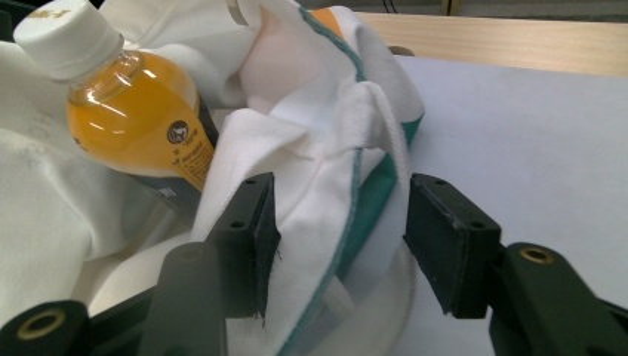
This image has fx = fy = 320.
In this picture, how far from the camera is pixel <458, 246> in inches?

2.9 inches

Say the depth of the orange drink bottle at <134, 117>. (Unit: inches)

5.3 inches

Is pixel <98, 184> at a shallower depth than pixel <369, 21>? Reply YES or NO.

YES

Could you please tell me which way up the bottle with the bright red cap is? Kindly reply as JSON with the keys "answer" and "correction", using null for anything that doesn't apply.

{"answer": null, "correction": "The bottle's cap is white, not bright red; the bottle is leaning with its cap toward the top left of the photo."}

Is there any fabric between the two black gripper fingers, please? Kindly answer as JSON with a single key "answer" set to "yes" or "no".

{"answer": "yes"}

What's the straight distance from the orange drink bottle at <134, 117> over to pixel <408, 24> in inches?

13.1 inches

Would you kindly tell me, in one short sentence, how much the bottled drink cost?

I'm sorry, but the photo can't show what the drink cost.

